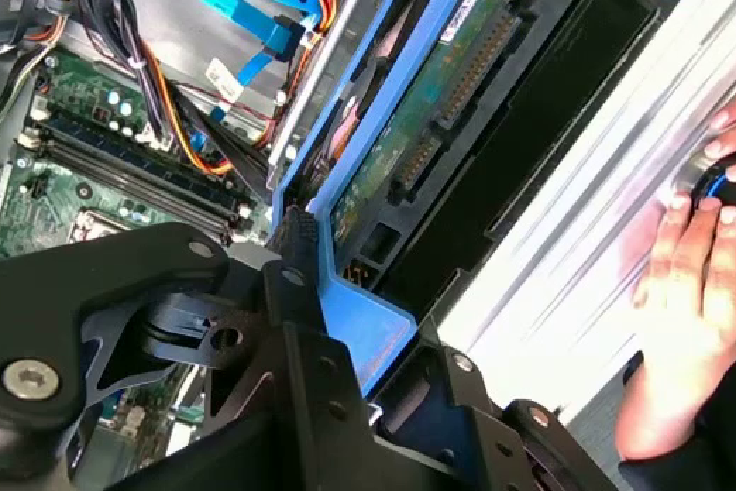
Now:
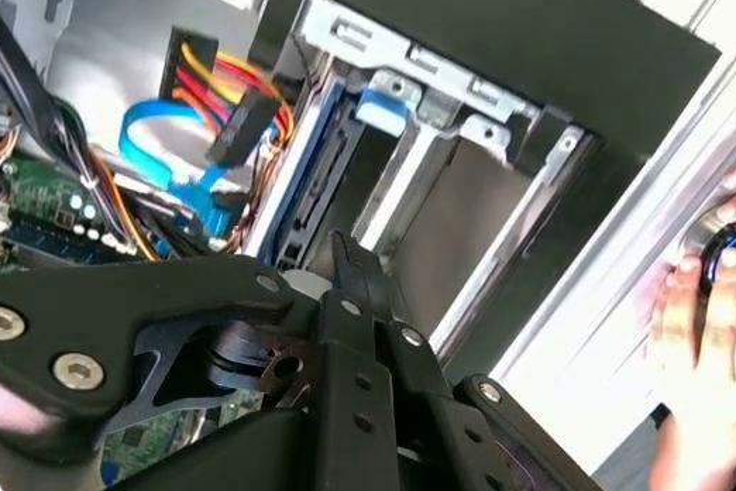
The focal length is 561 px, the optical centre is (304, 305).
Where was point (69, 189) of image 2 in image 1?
[107, 87]
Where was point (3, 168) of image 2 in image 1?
[46, 60]
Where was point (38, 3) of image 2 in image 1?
out of view
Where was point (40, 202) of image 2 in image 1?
[78, 98]
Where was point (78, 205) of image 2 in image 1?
[115, 101]
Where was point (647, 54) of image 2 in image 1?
out of view
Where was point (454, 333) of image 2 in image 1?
hidden
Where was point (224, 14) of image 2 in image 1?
out of view
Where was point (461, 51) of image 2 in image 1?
out of view
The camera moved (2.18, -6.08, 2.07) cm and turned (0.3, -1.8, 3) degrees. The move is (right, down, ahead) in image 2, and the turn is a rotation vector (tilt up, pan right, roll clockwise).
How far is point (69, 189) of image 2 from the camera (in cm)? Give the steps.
Match in image 1: (107, 87)
Lens distortion: small
With the camera's turn undone = (107, 87) rotated by (-0.3, 1.8, -3) degrees = (116, 103)
Disparity in y = 103 − 189 = -86 px
Pixels from centre = 103 − 305 = -202 px
Depth = (focal length × move down − pixels from centre × move ahead) / disparity = (561 × (-6.08) − (-202) × 2.07) / (-86) = (-3410.88 − (-418.14)) / (-86) = -2992.74 / (-86) = 34.8 cm
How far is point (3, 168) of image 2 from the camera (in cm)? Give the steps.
Match in image 1: (46, 60)
Lens distortion: small
With the camera's turn undone = (46, 60) rotated by (-0.3, 1.8, -3) degrees = (55, 80)
Disparity in y = 80 − 168 = -88 px
Pixels from centre = 80 − 305 = -225 px
Depth = (focal length × move down − pixels from centre × move ahead) / disparity = (561 × (-6.08) − (-225) × 2.07) / (-88) = (-3410.88 − (-465.75)) / (-88) = -2945.13 / (-88) = 33.5 cm
